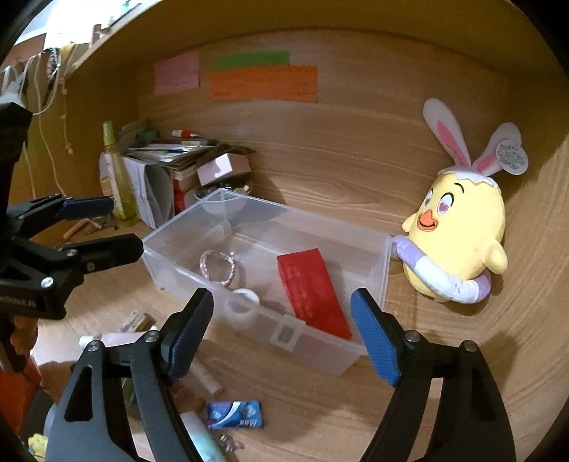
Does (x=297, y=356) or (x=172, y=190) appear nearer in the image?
(x=297, y=356)

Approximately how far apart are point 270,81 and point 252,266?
0.996 ft

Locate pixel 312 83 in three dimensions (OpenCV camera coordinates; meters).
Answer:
(0.050, -0.240, 0.283)

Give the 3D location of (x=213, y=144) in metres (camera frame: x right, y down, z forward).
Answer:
(-0.136, -0.187, 0.407)

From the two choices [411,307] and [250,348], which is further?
[411,307]

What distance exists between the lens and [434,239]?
20.9cm

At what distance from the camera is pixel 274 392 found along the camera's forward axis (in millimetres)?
168

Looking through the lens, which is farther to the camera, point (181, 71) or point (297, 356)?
point (181, 71)

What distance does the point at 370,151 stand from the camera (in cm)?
31.1

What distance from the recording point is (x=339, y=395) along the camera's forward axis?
6.46 inches

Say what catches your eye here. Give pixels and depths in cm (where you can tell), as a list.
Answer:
- yellow chick plush (459, 230): 18.3 cm
- red packet (313, 295): 24.6 cm
- blue gum pack (235, 413): 14.2 cm
- pink beaded bracelet (219, 266)
- white tape roll (242, 305): 17.0 cm

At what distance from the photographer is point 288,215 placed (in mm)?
295

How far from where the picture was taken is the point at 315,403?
15.8 centimetres

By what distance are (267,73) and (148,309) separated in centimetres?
40.0

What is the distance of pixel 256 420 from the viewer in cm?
13.9

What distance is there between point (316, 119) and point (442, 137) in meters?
0.200

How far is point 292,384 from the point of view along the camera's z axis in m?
0.175

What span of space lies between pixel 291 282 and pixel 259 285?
0.047 m
